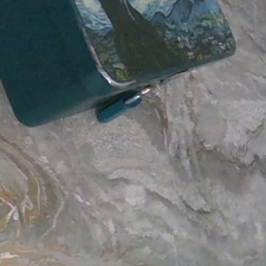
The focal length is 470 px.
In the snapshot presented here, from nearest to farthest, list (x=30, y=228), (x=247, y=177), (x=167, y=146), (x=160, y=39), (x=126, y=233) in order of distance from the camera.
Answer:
(x=30, y=228) < (x=160, y=39) < (x=126, y=233) < (x=167, y=146) < (x=247, y=177)

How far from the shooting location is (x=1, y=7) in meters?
0.258

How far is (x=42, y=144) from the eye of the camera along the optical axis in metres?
0.284

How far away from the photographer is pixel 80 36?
0.754ft

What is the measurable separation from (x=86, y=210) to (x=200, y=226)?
0.407ft

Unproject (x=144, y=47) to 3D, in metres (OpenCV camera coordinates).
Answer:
(0.006, -0.048, 0.266)

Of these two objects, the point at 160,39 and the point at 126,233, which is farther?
the point at 126,233

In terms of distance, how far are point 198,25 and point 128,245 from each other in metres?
0.156

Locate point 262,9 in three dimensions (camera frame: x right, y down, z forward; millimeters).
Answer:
(181, -177, 690)

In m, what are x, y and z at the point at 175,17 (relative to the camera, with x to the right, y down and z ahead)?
(0.027, -0.075, 0.307)

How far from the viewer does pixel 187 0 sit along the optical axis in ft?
1.080

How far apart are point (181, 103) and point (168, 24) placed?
0.461 feet

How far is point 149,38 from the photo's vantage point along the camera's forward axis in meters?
0.274

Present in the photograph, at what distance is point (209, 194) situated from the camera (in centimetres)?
41.5

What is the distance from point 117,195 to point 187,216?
0.256 feet

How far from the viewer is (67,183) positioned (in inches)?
11.47

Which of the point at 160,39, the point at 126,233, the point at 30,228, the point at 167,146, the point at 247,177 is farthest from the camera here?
the point at 247,177

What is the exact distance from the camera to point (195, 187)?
40.2 centimetres

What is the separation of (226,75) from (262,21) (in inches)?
7.26

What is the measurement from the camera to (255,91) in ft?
1.857

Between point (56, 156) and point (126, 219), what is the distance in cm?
6.9

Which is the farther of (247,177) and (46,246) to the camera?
(247,177)
